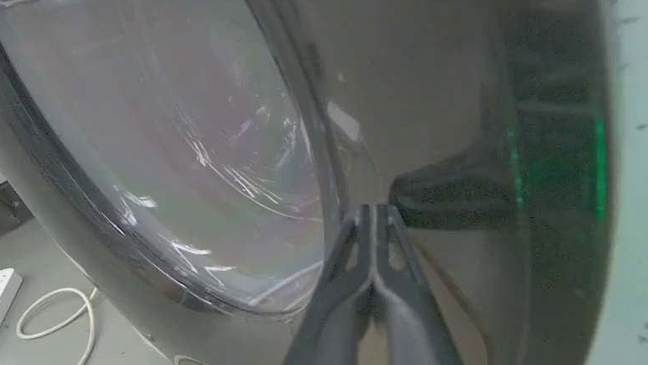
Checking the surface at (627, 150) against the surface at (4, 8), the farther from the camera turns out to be the surface at (4, 8).
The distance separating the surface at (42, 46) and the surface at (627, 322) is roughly 38.1 centimetres.
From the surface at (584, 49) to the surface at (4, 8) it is 35.7 centimetres.
